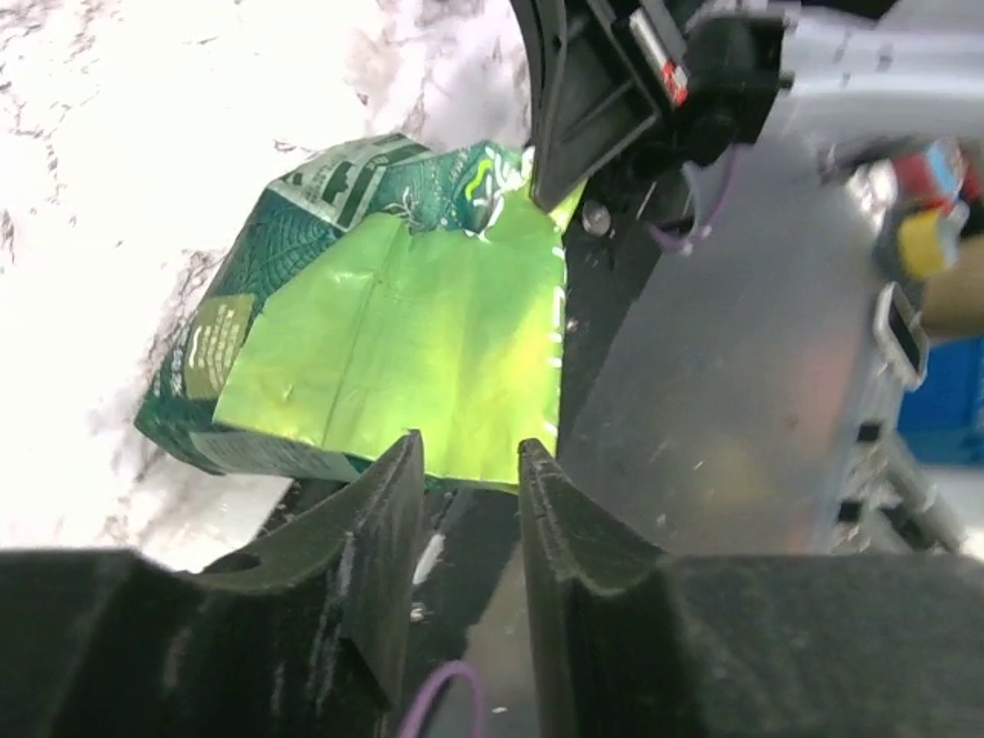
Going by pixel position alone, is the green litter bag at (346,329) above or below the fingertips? The green litter bag at (346,329) appears above the fingertips in the image.
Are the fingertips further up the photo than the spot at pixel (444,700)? Yes.
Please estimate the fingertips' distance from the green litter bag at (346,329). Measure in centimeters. It's 10.2 cm.
